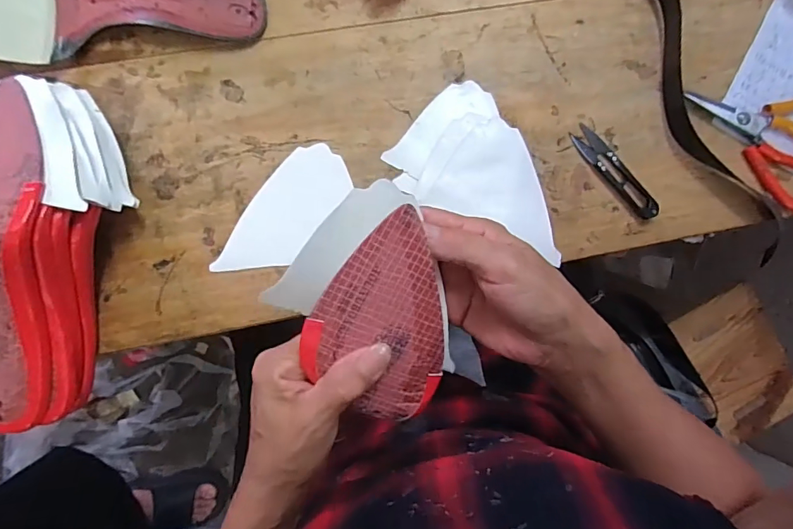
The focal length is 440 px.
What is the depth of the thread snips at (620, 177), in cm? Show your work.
Edges: (570, 133), (651, 219)
Real size: about 10.7 cm
Size in pixels = sqrt((651 - 570)^2 + (219 - 133)^2) = 118 px
Depth = focal length * real size / size in pixels = 440 * 10.7 / 118 = 39.9 cm
